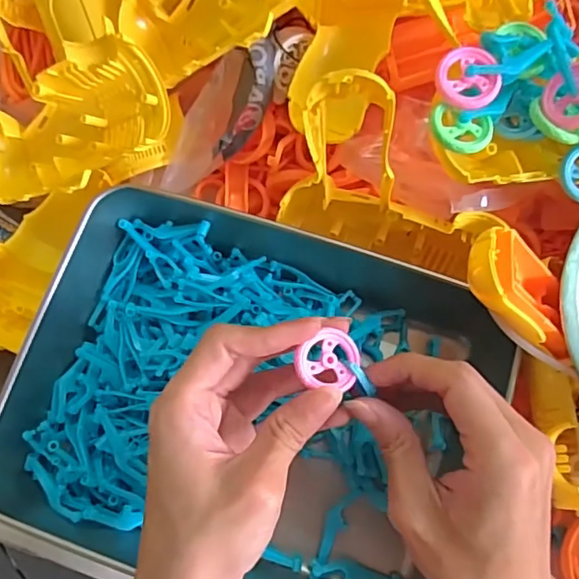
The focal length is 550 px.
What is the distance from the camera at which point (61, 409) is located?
0.310 m

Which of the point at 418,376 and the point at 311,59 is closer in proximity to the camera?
the point at 418,376

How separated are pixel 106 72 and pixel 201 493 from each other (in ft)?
0.772

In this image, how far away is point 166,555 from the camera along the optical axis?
0.209 meters

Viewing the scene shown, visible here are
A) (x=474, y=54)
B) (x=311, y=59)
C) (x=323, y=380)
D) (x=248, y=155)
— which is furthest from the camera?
(x=248, y=155)

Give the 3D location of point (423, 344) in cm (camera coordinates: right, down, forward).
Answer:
(8.4, 3.5, 34.5)

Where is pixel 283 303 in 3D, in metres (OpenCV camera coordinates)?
(-0.004, 0.009, 0.335)

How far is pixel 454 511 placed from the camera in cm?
22.3

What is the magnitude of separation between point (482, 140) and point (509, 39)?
0.175 ft

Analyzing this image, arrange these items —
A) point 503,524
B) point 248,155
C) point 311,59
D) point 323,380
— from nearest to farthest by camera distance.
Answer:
1. point 503,524
2. point 323,380
3. point 311,59
4. point 248,155

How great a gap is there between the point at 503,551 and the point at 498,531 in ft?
0.036

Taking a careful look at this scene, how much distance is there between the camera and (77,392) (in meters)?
0.319

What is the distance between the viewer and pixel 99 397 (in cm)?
31.6

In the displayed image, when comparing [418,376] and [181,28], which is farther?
[181,28]

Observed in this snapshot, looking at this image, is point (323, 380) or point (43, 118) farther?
point (43, 118)

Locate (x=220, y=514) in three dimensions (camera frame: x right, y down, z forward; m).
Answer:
(-0.027, 0.088, 0.208)

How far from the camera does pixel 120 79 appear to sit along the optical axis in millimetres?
319

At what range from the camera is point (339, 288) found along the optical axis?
342 mm

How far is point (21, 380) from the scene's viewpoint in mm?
297

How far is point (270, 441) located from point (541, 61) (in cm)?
22.0

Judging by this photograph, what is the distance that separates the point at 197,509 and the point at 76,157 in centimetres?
22.3

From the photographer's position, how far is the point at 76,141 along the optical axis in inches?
13.11

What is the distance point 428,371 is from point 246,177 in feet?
0.592
